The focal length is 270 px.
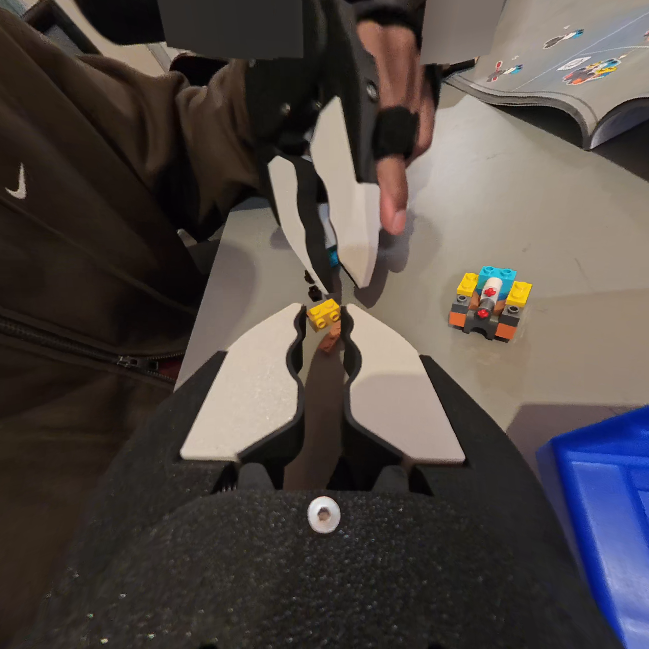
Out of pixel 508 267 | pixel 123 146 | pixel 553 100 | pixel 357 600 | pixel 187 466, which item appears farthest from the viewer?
pixel 123 146

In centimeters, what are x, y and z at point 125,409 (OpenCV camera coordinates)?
(-16.6, 7.0, 22.7)

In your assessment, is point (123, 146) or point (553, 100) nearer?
point (553, 100)

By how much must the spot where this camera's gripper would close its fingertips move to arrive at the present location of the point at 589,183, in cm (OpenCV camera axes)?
(17.1, -8.3, 3.1)

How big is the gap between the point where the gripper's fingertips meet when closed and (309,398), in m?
0.067

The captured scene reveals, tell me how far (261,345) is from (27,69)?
1.006ft

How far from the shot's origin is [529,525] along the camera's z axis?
5.3 centimetres

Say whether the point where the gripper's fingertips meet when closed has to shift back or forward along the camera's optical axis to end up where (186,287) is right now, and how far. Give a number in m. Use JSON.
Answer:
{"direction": "forward", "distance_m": 0.183}

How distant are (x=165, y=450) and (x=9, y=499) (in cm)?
18.8

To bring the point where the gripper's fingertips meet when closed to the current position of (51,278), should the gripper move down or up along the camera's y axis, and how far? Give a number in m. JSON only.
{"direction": "up", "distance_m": 0.026}

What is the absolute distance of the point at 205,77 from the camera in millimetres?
333

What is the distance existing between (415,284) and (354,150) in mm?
95

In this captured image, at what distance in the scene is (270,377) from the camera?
3.33 inches

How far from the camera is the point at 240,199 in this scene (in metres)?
0.333

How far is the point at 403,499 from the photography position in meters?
0.053

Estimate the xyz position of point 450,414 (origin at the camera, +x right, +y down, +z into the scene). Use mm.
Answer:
(34, 25, 75)

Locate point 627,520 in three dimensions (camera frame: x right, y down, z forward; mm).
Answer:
(80, 52, 72)

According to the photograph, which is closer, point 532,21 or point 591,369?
point 591,369

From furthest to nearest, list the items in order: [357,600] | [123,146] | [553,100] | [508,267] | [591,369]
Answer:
[123,146] > [553,100] > [508,267] > [591,369] > [357,600]

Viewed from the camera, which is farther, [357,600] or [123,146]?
[123,146]

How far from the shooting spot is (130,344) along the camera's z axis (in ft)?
0.811

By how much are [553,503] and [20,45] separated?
431 mm

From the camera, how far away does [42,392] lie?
18.5 centimetres

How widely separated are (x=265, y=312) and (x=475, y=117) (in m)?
0.260

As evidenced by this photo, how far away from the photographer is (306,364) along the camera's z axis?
193mm

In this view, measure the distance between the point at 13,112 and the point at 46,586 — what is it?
32.2cm

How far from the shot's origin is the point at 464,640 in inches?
1.48
